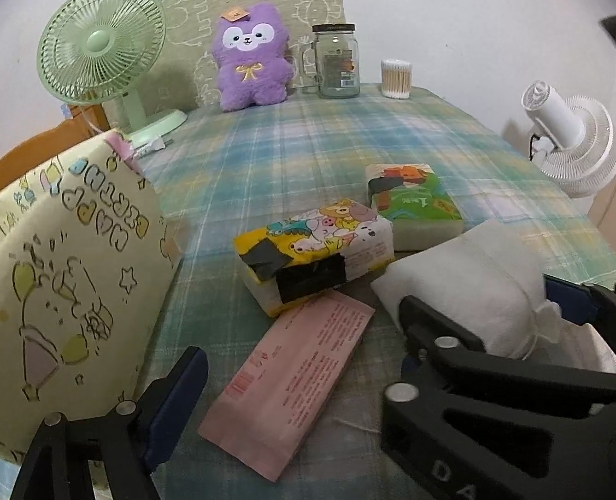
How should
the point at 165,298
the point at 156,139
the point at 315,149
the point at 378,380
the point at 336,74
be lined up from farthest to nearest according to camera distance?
the point at 336,74
the point at 156,139
the point at 315,149
the point at 165,298
the point at 378,380

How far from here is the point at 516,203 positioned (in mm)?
197

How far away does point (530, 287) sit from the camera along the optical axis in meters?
0.10

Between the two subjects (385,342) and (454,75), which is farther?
(454,75)

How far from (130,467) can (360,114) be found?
422mm

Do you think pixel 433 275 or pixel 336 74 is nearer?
pixel 433 275

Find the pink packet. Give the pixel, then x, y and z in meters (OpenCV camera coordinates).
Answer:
(295, 381), at (-0.005, 0.053, 0.106)

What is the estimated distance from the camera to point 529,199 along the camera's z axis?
0.20 m

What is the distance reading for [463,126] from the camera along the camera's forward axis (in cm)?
33.0

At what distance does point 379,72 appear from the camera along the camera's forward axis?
50.7cm

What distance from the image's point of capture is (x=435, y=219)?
149mm

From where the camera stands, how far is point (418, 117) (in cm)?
35.3

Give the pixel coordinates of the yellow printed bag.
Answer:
[46,284]

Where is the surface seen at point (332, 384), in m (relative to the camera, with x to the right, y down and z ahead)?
(0.010, 0.054, 0.105)

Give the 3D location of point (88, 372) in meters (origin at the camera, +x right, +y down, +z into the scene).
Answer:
(-0.088, 0.046, 0.080)

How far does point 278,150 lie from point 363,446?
0.903ft

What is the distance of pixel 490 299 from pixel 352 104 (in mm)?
395

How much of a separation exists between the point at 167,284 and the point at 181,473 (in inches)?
4.24

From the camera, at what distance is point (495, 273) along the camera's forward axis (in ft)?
0.37
